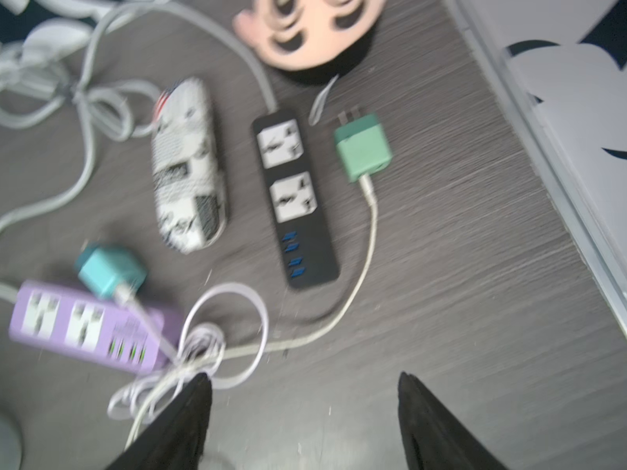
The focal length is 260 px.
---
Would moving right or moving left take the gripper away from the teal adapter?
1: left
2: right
2: right
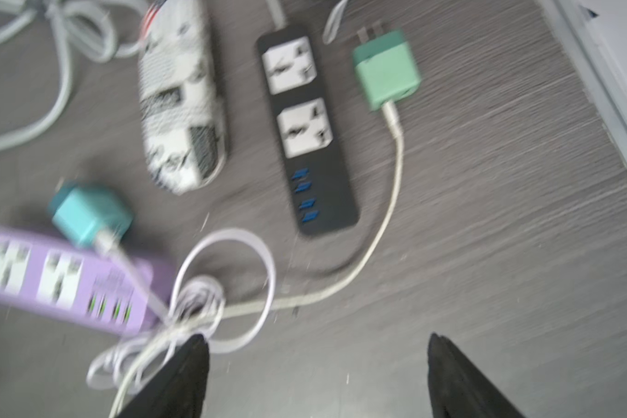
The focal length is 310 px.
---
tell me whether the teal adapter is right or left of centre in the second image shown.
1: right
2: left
2: left
